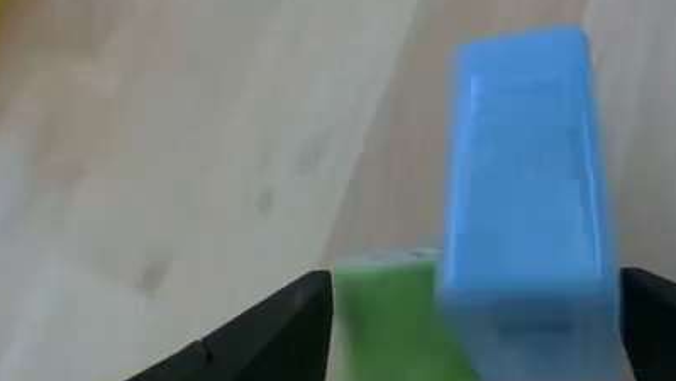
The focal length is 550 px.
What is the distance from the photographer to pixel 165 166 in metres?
0.18

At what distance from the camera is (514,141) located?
3.23 inches

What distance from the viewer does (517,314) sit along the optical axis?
0.08 m

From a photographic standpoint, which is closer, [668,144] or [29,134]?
[668,144]

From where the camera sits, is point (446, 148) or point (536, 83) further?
point (446, 148)

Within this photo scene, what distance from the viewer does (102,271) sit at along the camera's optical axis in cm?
18.0

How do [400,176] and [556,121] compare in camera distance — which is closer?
[556,121]

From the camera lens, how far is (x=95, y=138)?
0.634ft

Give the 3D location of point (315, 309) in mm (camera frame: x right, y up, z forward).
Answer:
(-3, -20, 94)

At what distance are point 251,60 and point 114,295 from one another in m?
0.08

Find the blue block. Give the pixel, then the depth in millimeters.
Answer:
(527,187), 78 millimeters

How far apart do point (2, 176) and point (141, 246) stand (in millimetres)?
66

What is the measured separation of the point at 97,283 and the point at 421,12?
0.13 m

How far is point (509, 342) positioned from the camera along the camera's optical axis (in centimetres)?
8.8

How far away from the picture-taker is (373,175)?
15.0cm

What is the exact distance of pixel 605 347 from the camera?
88 millimetres

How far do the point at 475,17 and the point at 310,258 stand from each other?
8.0 cm

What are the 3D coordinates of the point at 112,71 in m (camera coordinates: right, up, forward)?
(-0.074, 0.040, 0.197)
